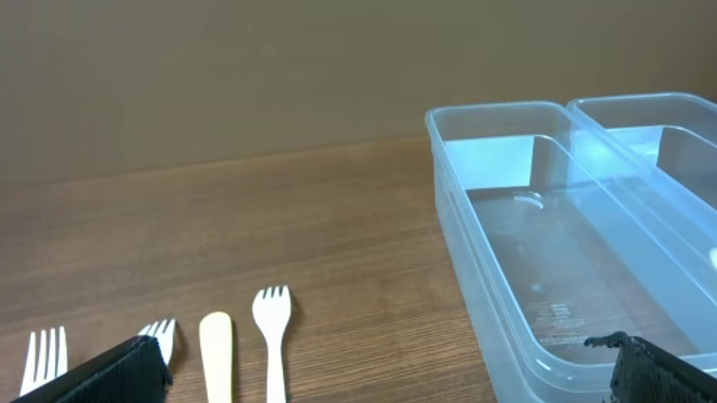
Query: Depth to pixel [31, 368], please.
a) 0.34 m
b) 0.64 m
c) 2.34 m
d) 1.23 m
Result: a
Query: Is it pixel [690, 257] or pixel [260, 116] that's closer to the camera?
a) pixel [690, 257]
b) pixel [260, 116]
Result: a
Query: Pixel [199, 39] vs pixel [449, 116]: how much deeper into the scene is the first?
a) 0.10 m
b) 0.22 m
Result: a
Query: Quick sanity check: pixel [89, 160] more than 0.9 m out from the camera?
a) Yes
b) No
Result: b
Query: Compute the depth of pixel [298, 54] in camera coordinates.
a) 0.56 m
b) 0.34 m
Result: a
